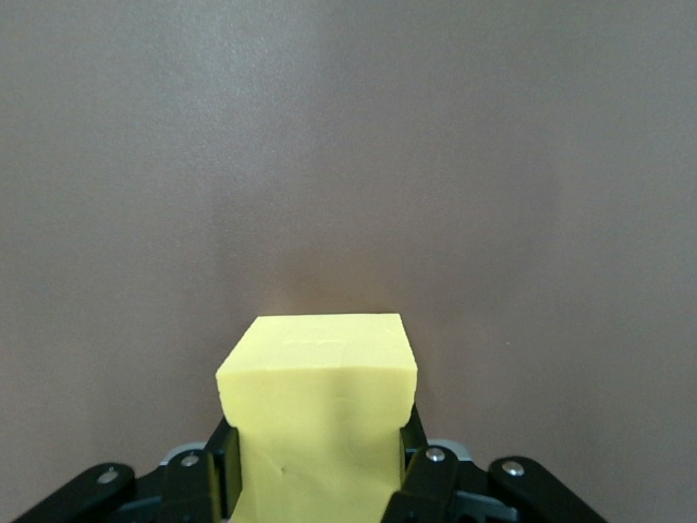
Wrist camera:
3D distance between the yellow block at column 319, row 408 and pixel column 207, row 371	8.4 cm.
the yellow block at column 319, row 408 z-depth	12.7 cm.
pixel column 474, row 264 depth (from camera)	18.6 cm.
camera-to-pixel column 677, row 240 distance	18.6 cm.
